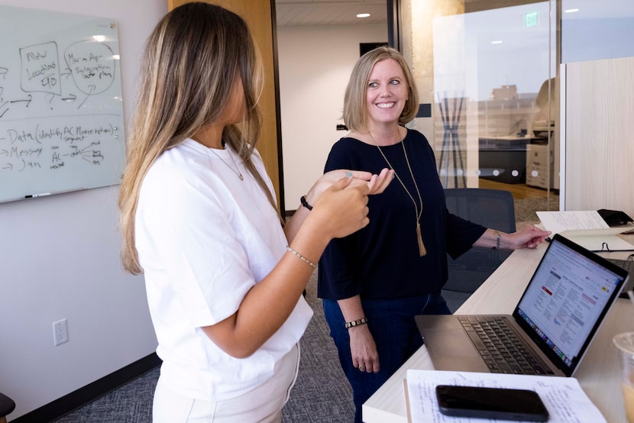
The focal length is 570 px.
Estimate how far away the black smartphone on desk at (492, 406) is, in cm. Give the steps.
Opposite edges: (436, 399), (546, 407)
Actual size ≈ 16.9 cm
Size in the image = √((546 − 436)² + (407 − 399)²) = 110 px
Distance from the camera = focal length × actual size ÷ size in the image = 570 × 16.9 ÷ 110 = 87.6 cm
